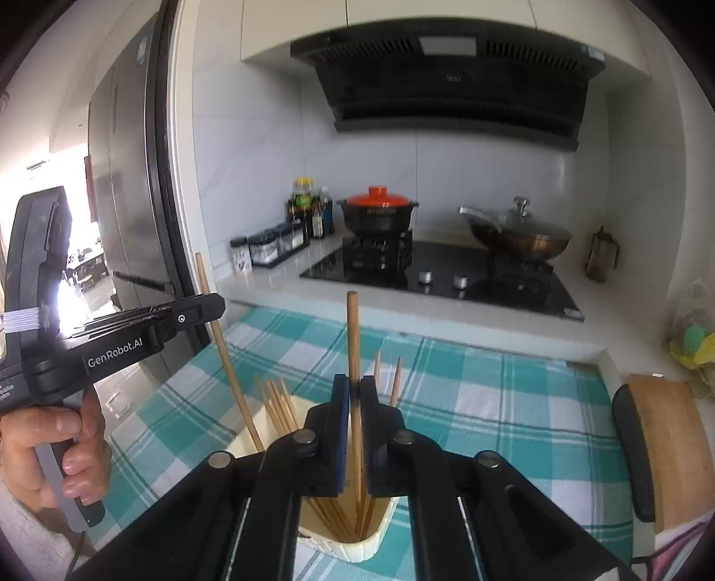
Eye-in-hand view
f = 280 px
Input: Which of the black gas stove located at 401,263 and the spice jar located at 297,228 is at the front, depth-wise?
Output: the black gas stove
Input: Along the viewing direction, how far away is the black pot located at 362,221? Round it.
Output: 0.75 m
